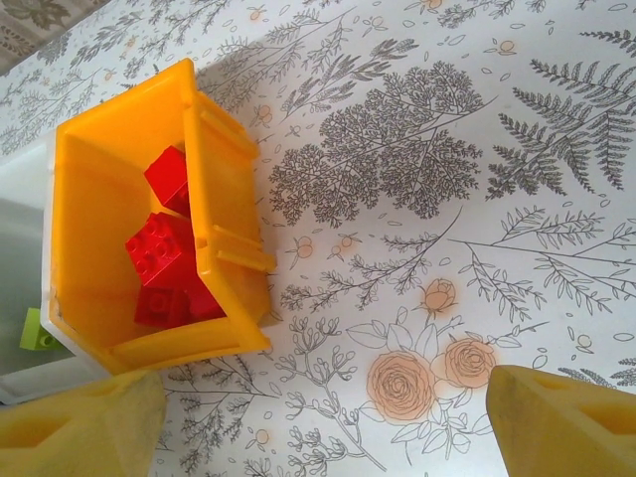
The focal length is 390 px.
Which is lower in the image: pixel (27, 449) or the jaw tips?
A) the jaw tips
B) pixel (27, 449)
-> B
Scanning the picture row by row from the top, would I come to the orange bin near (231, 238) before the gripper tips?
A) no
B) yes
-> B
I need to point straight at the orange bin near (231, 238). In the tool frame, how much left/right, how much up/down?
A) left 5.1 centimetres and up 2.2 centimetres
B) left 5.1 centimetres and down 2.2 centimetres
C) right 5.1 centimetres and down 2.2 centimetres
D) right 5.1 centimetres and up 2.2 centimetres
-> B
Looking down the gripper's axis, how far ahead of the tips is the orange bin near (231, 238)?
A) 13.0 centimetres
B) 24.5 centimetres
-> A
